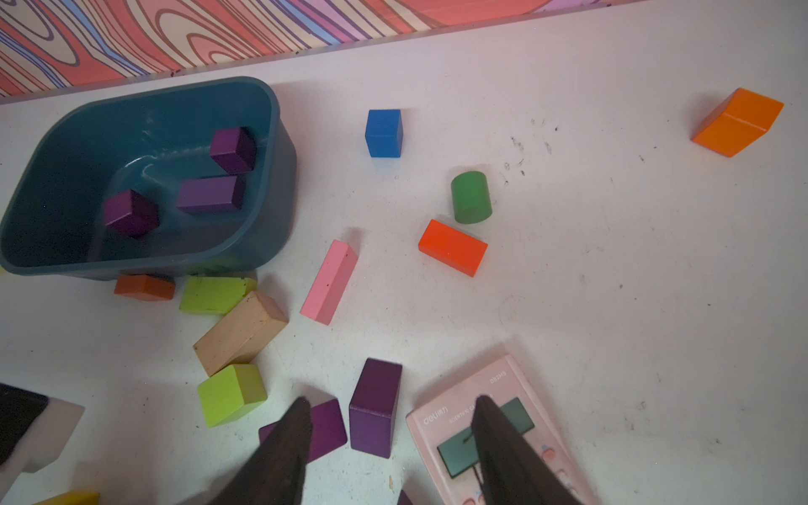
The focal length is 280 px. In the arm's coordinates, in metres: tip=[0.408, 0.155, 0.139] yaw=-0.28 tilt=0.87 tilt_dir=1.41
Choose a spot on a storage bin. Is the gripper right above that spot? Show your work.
Storage bin: at (271, 209)
Going straight down, the gripper lands at: (415, 396)
Offset right in the image ≈ -0.109 m
Offset up in the image ≈ 0.127 m
Image right, in the arm's axes = (cos(yaw), sin(yaw)) = (cos(-0.28), sin(-0.28)) = (0.961, -0.276)
Image up, in the arm's axes = (-sin(yaw), cos(yaw)) = (0.276, 0.961)
Move = offset right × image right + offset up × image up = -0.109 × (0.961, -0.276) + 0.127 × (0.276, 0.961) = (-0.070, 0.152) m
Goal = tip + move = (0.408, 0.155) + (-0.070, 0.152) = (0.338, 0.307) m
Distance to move = √((-0.070)² + 0.152²) = 0.167 m
Lined up (within 0.02 m)? 0.167 ≥ 0.02, so no
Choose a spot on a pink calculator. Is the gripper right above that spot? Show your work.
Pink calculator: at (516, 380)
Going straight down, the gripper lands at: (415, 396)
Offset right in the image ≈ 0.068 m
Offset up in the image ≈ 0.010 m
Image right, in the arm's axes = (cos(yaw), sin(yaw)) = (cos(-0.28), sin(-0.28)) = (0.961, -0.276)
Image up, in the arm's axes = (-sin(yaw), cos(yaw)) = (0.276, 0.961)
Move = offset right × image right + offset up × image up = 0.068 × (0.961, -0.276) + 0.010 × (0.276, 0.961) = (0.068, -0.009) m
Goal = tip + move = (0.408, 0.155) + (0.068, -0.009) = (0.476, 0.146) m
Distance to move = √(0.068² + (-0.009)²) = 0.069 m
Lined up (within 0.02 m)? 0.069 ≥ 0.02, so no
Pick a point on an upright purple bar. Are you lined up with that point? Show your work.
Upright purple bar: at (375, 407)
Going straight down, the gripper lands at: (415, 396)
Offset right in the image ≈ -0.026 m
Offset up in the image ≈ -0.005 m
Image right, in the arm's axes = (cos(yaw), sin(yaw)) = (cos(-0.28), sin(-0.28)) = (0.961, -0.276)
Image up, in the arm's axes = (-sin(yaw), cos(yaw)) = (0.276, 0.961)
Move = offset right × image right + offset up × image up = -0.026 × (0.961, -0.276) + (-0.005) × (0.276, 0.961) = (-0.026, 0.002) m
Goal = tip + move = (0.408, 0.155) + (-0.026, 0.002) = (0.382, 0.157) m
Distance to move = √((-0.026)² + 0.002²) = 0.026 m
Lined up (within 0.02 m)? 0.026 ≥ 0.02, so no
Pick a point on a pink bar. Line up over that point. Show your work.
Pink bar: at (330, 281)
Going straight down, the gripper lands at: (415, 396)
Offset right in the image ≈ -0.062 m
Offset up in the image ≈ 0.076 m
Image right, in the arm's axes = (cos(yaw), sin(yaw)) = (cos(-0.28), sin(-0.28)) = (0.961, -0.276)
Image up, in the arm's axes = (-sin(yaw), cos(yaw)) = (0.276, 0.961)
Move = offset right × image right + offset up × image up = -0.062 × (0.961, -0.276) + 0.076 × (0.276, 0.961) = (-0.039, 0.090) m
Goal = tip + move = (0.408, 0.155) + (-0.039, 0.090) = (0.369, 0.245) m
Distance to move = √((-0.039)² + 0.090²) = 0.098 m
Lined up before the move (within 0.02 m)? 0.098 ≥ 0.02, so no
